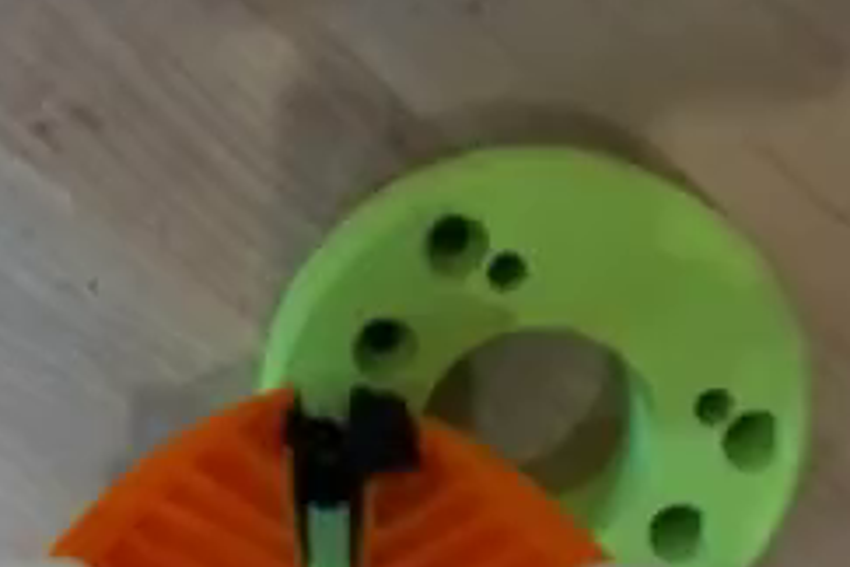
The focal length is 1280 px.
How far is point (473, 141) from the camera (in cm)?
21.6
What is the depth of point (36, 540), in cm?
23.1
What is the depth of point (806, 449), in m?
0.235
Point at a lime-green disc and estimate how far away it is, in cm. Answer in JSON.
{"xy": [515, 239], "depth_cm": 20.0}
